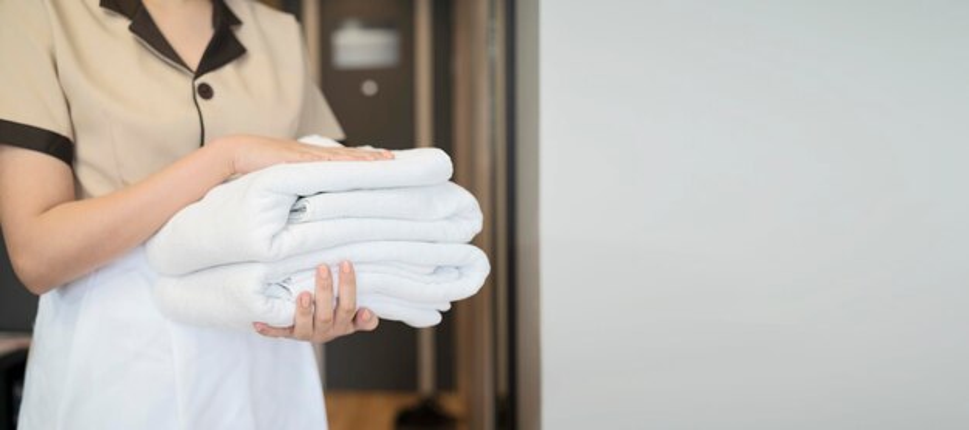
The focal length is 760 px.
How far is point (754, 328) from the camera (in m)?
0.890
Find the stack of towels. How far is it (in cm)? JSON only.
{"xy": [316, 229], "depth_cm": 66.9}
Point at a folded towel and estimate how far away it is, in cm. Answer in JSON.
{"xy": [376, 279], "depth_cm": 71.8}
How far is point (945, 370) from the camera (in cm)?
87.1
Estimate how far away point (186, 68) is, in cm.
84.7
